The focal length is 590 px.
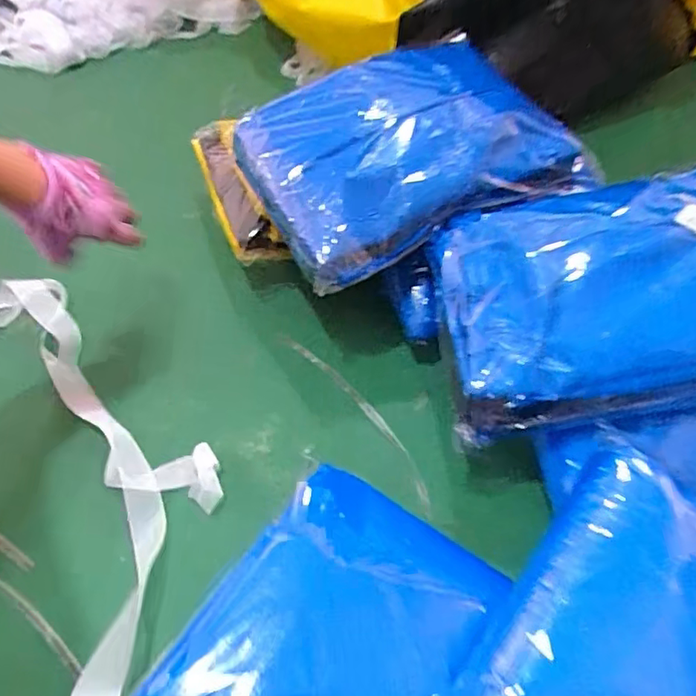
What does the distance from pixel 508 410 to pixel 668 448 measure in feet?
0.475

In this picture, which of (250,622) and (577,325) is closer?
(250,622)

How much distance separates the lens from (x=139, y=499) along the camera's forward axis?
0.519 meters

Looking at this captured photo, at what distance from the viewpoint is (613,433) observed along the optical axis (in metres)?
0.485

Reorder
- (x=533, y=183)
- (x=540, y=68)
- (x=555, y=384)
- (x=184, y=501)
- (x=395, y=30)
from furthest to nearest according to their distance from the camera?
(x=540, y=68) → (x=395, y=30) → (x=533, y=183) → (x=184, y=501) → (x=555, y=384)

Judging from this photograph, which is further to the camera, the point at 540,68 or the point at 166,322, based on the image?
the point at 540,68

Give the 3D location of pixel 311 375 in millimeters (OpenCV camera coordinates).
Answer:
(-39, 29, 626)

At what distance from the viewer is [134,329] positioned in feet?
2.116

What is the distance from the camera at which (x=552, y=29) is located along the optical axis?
881mm

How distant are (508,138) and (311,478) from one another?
0.392m

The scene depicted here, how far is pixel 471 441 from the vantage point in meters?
0.489

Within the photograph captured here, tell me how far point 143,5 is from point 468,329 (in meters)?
1.157

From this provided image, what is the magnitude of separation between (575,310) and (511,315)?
51 millimetres

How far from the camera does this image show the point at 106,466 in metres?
0.525

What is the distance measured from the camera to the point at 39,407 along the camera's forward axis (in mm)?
579

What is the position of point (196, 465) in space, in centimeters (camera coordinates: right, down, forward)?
(-13.8, 10.7, 53.5)

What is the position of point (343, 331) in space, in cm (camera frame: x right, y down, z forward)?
(-0.6, -1.9, 67.0)

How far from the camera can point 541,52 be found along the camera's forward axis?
915 mm

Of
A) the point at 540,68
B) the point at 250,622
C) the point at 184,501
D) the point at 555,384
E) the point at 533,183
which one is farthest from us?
the point at 540,68

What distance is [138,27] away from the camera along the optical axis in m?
1.104

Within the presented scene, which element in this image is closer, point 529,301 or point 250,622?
point 250,622

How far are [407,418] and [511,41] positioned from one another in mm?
639

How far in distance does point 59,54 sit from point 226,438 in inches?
36.96
